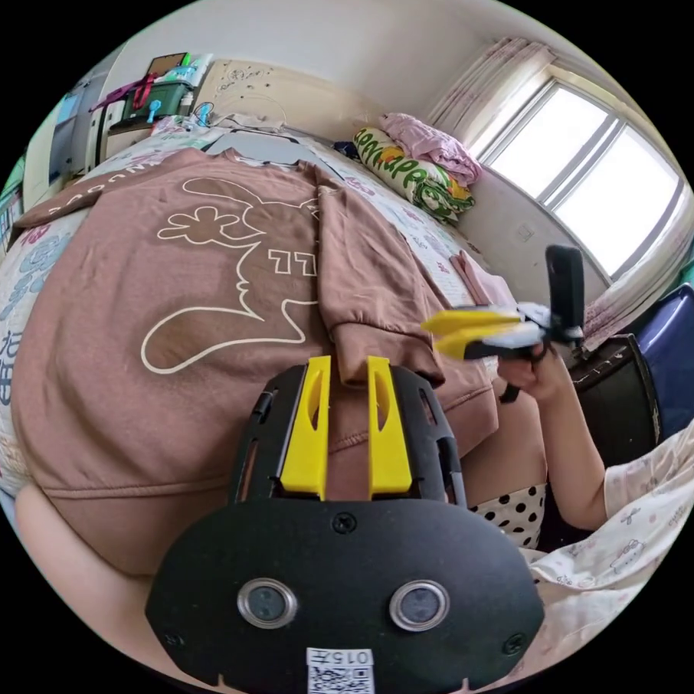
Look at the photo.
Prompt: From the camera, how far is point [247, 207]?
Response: It's roughly 30.4 centimeters from the lens.

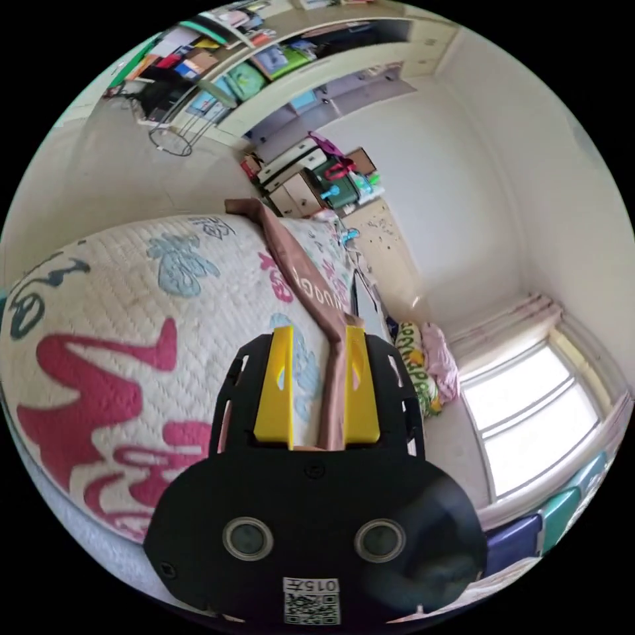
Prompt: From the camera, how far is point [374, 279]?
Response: It's roughly 206.9 centimeters from the lens.

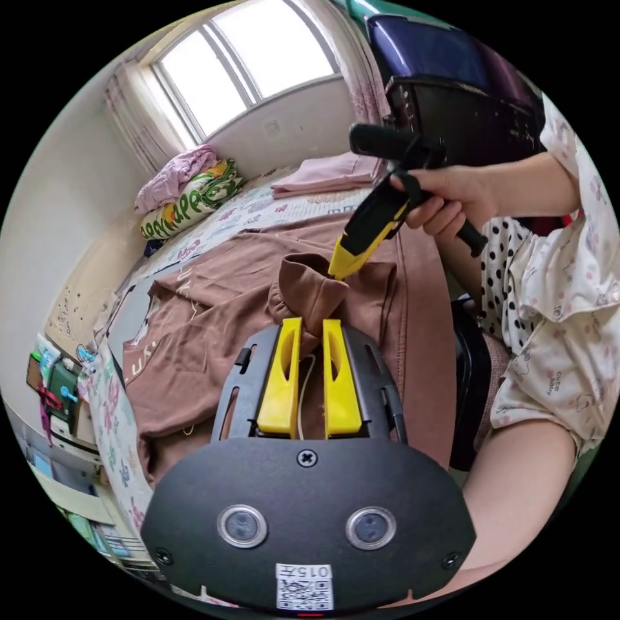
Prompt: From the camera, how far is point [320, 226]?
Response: It's roughly 39.3 centimeters from the lens.

